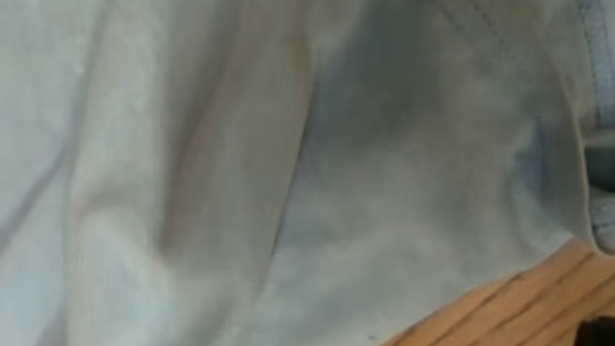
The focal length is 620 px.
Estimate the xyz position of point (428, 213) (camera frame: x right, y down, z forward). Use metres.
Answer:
(0.039, 0.013, 0.207)

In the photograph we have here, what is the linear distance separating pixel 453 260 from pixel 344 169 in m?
0.049

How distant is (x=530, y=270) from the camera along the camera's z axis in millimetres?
218

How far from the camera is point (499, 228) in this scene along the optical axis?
0.677ft

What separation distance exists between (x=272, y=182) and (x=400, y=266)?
0.175 feet

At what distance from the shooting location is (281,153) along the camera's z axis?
0.660ft

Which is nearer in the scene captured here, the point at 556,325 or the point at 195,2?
the point at 195,2

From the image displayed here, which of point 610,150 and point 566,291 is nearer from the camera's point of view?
point 610,150

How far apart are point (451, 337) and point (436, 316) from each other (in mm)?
11

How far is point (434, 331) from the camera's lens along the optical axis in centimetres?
23.2

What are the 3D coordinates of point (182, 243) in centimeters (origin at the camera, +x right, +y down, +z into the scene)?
(-4.2, 2.4, 21.1)

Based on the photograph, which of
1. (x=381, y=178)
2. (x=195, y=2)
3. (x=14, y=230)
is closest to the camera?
(x=195, y=2)

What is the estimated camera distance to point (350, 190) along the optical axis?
206 millimetres

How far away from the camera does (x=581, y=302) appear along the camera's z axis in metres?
0.222

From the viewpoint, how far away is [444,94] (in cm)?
19.0

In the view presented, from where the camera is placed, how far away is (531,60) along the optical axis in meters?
0.183

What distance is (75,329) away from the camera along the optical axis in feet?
0.730

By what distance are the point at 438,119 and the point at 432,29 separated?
29mm

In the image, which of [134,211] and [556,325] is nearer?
[134,211]

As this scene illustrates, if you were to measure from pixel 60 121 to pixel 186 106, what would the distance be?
0.147ft

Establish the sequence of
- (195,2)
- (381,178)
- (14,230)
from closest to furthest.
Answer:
(195,2), (381,178), (14,230)

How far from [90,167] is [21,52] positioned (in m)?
0.043

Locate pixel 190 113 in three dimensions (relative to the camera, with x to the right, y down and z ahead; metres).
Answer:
(-0.038, -0.019, 0.199)
